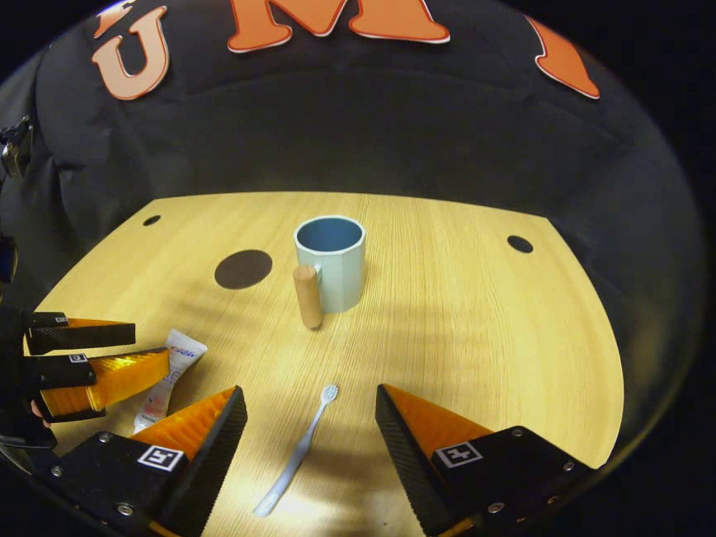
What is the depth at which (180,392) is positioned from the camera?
21.1cm

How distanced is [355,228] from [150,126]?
0.653m

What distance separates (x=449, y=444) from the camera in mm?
79

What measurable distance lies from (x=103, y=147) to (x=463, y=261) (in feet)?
3.059

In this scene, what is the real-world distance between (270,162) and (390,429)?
597mm

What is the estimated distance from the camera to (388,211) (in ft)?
1.722

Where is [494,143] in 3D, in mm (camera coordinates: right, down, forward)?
(282, -274, 412)

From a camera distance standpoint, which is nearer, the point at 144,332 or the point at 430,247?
the point at 144,332

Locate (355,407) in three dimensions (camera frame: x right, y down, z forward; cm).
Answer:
(0.3, 15.1, 22.2)

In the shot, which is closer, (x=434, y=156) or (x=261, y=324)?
(x=261, y=324)

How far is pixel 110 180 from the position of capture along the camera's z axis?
18.70 inches

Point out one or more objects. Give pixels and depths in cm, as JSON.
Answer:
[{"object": "bare wood-grain desktop", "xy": [453, 321], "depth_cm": 31.6}]

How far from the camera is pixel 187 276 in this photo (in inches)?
14.33

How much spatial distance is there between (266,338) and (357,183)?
430 millimetres

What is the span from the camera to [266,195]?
23.56 inches

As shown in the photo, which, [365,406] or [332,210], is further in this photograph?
[332,210]

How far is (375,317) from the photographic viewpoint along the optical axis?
31.7 centimetres

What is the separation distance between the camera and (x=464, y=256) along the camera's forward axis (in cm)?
42.5
